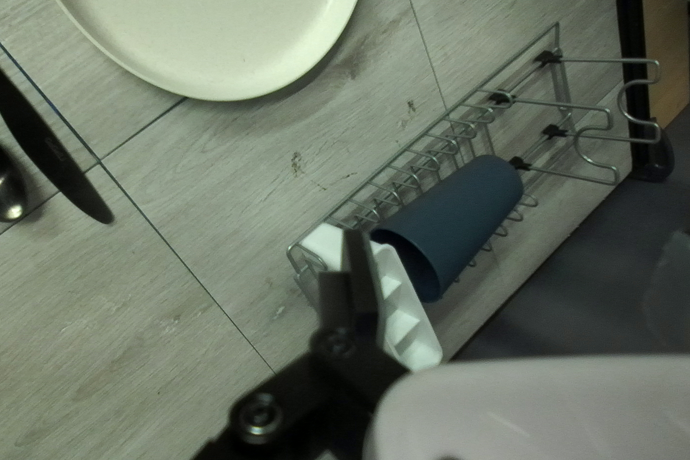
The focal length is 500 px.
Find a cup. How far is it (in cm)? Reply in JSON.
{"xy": [460, 223], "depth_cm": 45.5}
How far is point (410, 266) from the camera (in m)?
0.487
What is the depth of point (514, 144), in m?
0.596
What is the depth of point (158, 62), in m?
0.359
